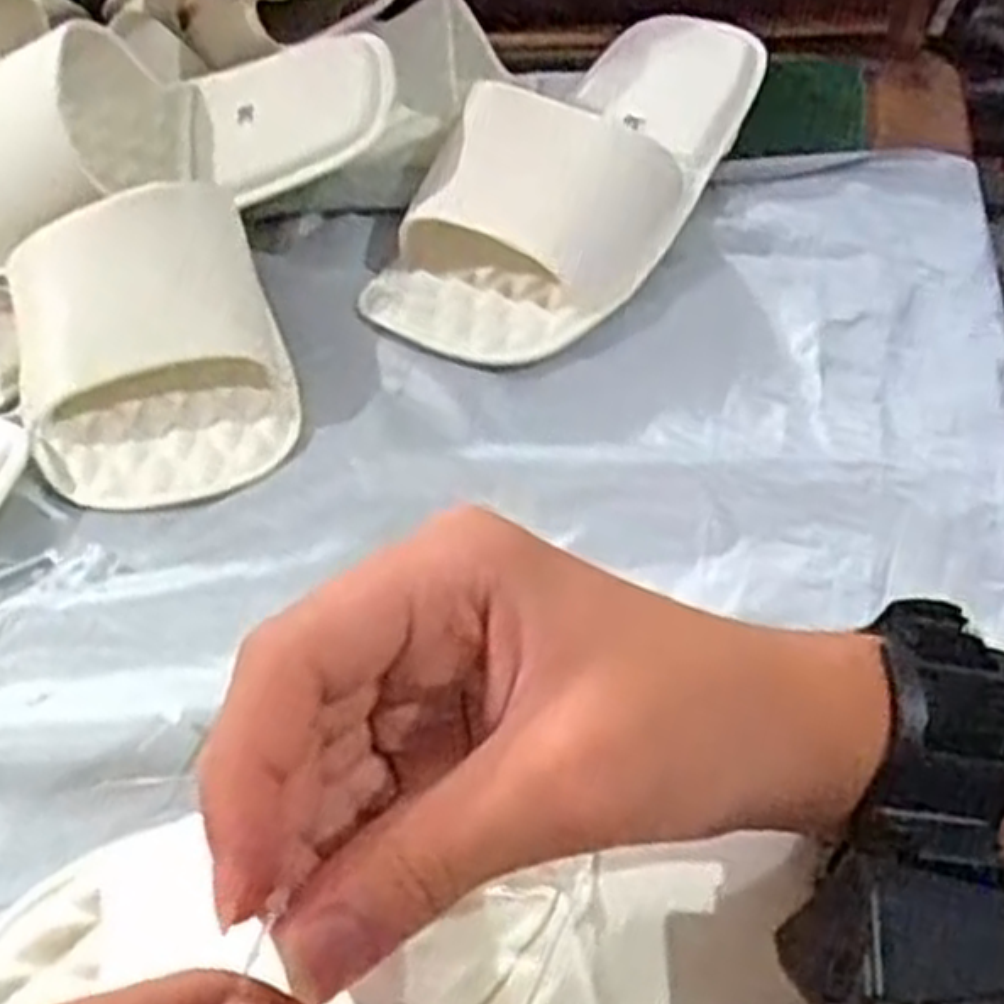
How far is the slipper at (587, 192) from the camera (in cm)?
53.2
